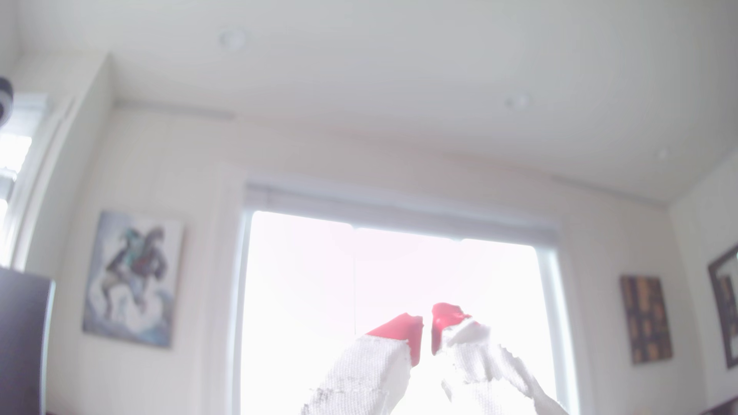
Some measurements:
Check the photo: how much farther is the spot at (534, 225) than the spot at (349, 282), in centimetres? It's 32 cm deeper.
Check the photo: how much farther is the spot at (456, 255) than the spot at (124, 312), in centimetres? It's 65 cm deeper.
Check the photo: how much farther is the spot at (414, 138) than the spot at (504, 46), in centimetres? It's 50 cm deeper.
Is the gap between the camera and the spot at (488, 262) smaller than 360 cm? yes
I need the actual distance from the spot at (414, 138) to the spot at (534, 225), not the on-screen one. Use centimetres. approx 75 cm
